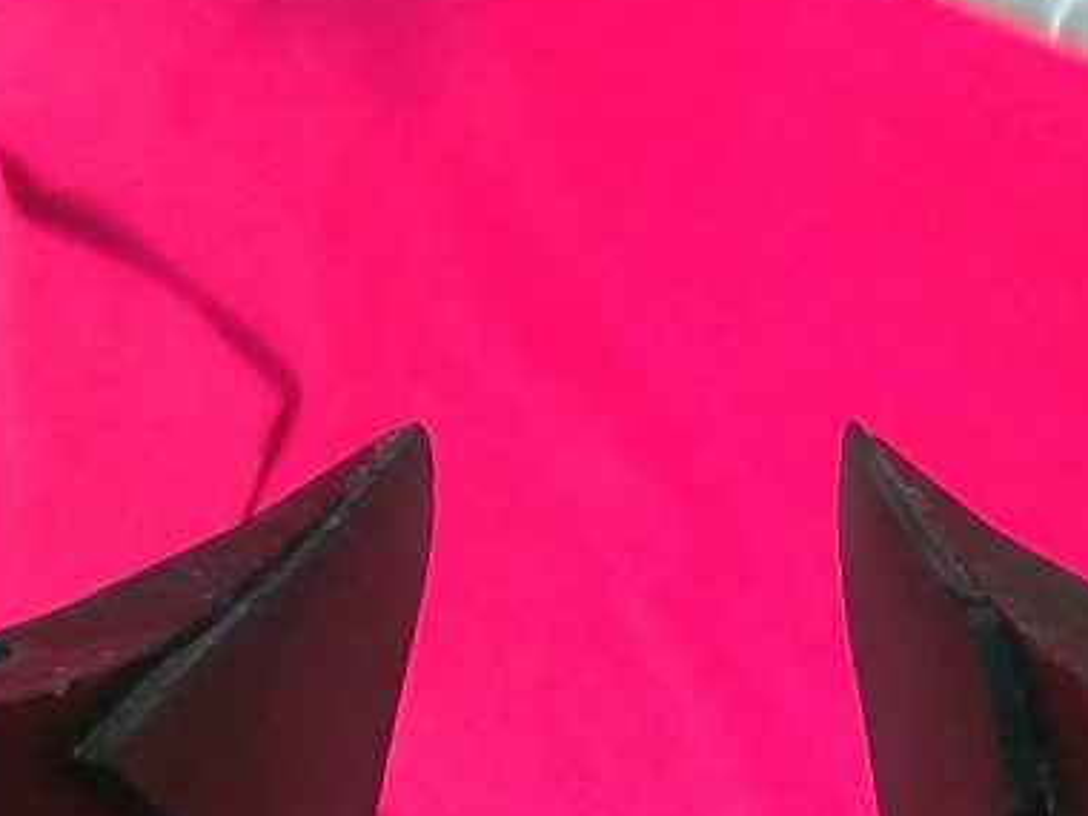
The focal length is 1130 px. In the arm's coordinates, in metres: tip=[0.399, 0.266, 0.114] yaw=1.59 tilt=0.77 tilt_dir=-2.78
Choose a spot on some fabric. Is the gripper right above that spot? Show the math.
Fabric: pixel (230, 93)
Spot straight below the gripper: (791, 334)
Offset right in the picture ≈ -0.137 m
Offset up in the picture ≈ 0.053 m
Picture right, in the arm's axes = (cos(yaw), sin(yaw)) = (cos(1.59), sin(1.59)) = (-0.019, 1.000)
Picture up, in the arm's axes = (-sin(yaw), cos(yaw)) = (-1.000, -0.019)
Move = offset right × picture right + offset up × picture up = -0.137 × (-0.019, 1.000) + 0.053 × (-1.000, -0.019) = (-0.050, -0.138) m
Target = tip + move = (0.399, 0.266) + (-0.050, -0.138) = (0.349, 0.128) m
Length of the move = √((-0.050)² + (-0.138)²) = 0.147 m
Lined up (within 0.02 m)? 0.147 ≥ 0.02, so no
